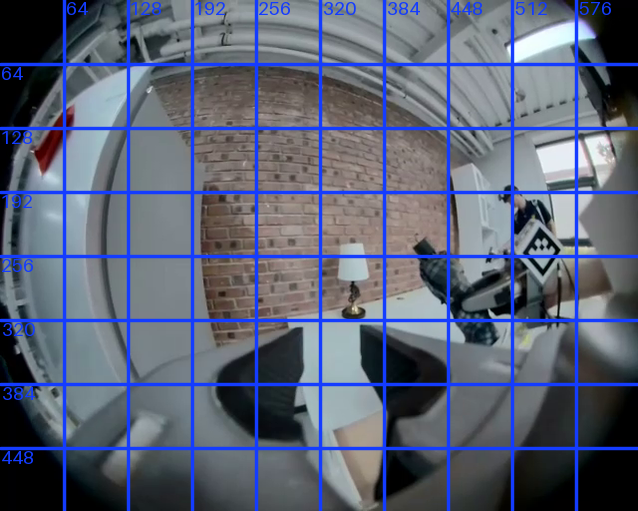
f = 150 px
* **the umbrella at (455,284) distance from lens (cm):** 20.9
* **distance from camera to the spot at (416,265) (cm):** 108.3
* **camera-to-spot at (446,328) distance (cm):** 49.9
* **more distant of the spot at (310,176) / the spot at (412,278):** spot at (412,278)
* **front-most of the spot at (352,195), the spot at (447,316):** spot at (447,316)
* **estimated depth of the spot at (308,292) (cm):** 78.4
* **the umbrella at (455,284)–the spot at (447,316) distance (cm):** 60.1
